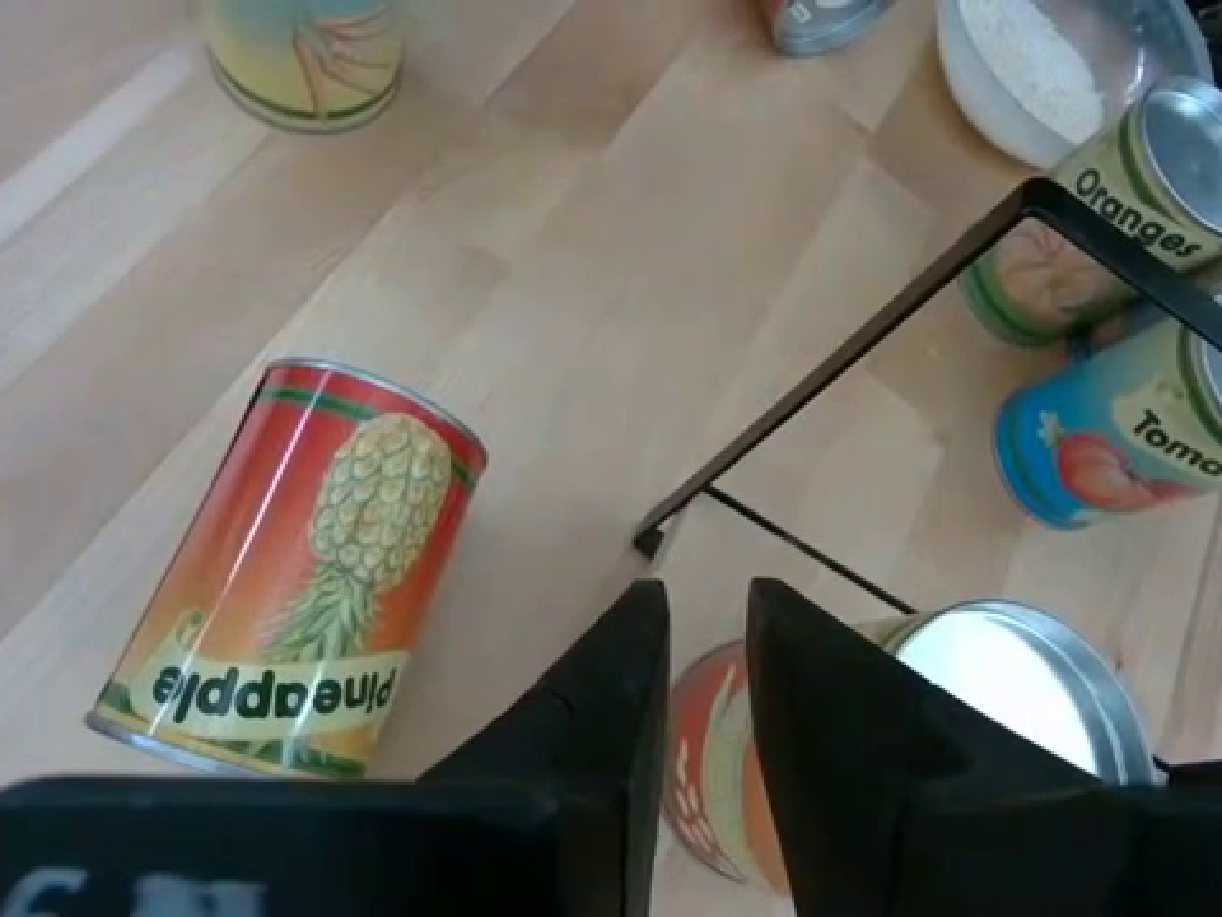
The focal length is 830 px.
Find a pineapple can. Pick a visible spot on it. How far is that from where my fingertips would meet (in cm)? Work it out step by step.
Where the fingertips would meet: at (702, 610), depth ≈ 11.0 cm
Pineapple can: at (301, 566), depth ≈ 19.4 cm
Ahead = object depth - fingertip depth = 19.4 - 11.0 = 8.4 cm
Right of the fingertips ≈ -8.7 cm
Down from the fingertips ≈ 0.5 cm
Straight-line distance = √(ahead² + right² + down²) = √(8.4² + (-8.7)² + 0.5²) = 12.1 cm
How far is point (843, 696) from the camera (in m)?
0.072
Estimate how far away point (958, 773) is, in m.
0.059
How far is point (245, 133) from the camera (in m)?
0.287
